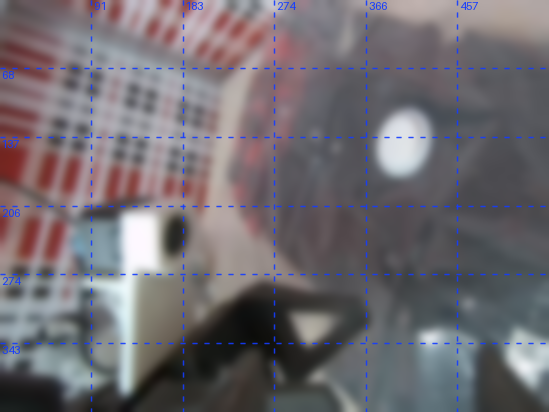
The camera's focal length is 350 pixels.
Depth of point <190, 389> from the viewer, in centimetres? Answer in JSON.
{"value_cm": 18.0}
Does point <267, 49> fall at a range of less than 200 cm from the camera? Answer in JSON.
{"value": true}
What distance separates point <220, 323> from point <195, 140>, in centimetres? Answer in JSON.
{"value_cm": 74.0}
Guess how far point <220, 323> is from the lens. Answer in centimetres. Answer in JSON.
{"value_cm": 22.7}
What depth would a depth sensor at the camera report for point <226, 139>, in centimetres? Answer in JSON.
{"value_cm": 83.7}
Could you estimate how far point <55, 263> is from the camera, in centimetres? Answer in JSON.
{"value_cm": 76.9}
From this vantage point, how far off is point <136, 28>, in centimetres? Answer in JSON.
{"value_cm": 82.4}
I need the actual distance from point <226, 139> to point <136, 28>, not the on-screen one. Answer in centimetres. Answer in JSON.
{"value_cm": 28.3}
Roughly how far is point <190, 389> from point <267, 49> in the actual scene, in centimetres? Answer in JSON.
{"value_cm": 65.9}
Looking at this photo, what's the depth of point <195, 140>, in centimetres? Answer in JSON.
{"value_cm": 92.0}
